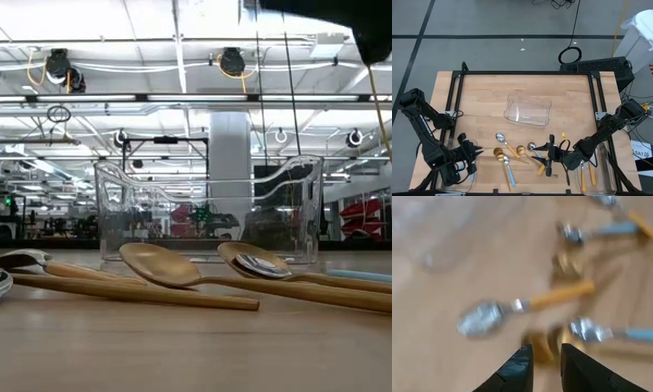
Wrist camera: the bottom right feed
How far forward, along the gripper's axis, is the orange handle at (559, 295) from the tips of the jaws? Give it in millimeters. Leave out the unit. 198
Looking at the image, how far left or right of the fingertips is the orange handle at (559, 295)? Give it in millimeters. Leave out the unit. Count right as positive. +39
